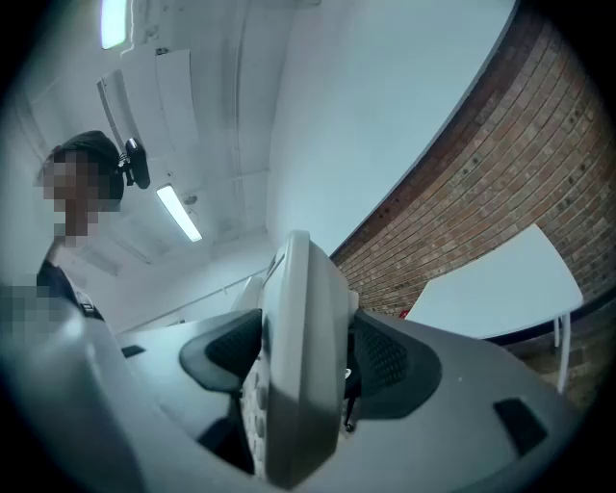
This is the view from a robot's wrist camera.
What's the range from the camera to point x=294, y=324? Tell me briefly. Close to 7 centimeters.
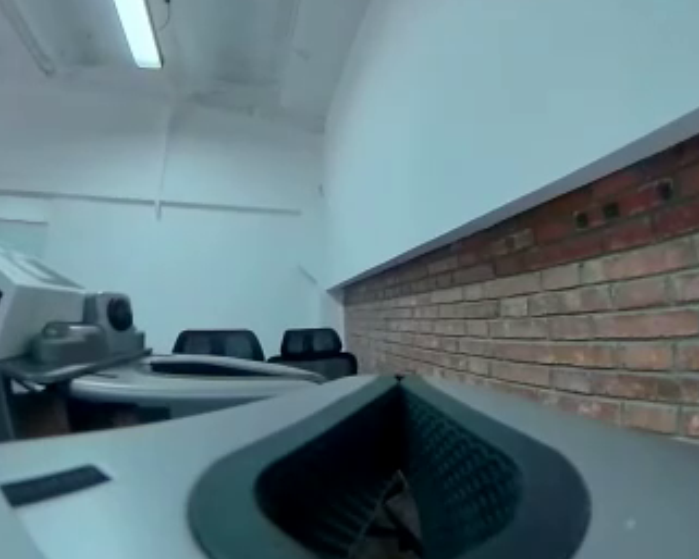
What's the range from the camera to point x=680, y=405? Tell me briefly. Close to 39 centimeters.
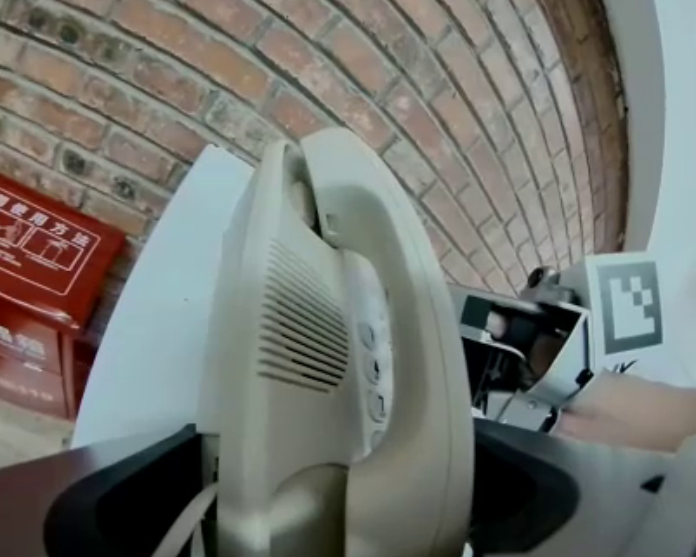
What's the range from the camera to point x=87, y=243? Tell me briefly. Close to 28 centimeters.
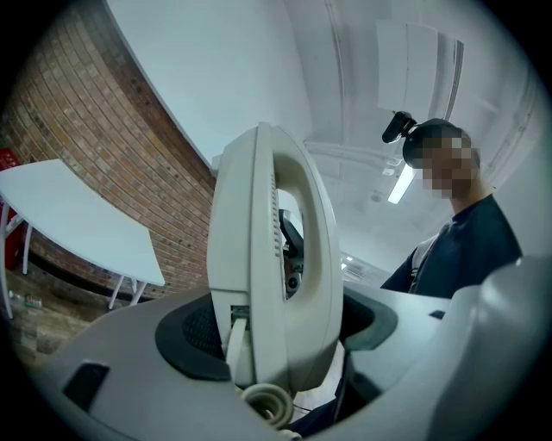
What's the range from the camera to point x=381, y=245? Tell me briefly. Close to 249 centimeters.
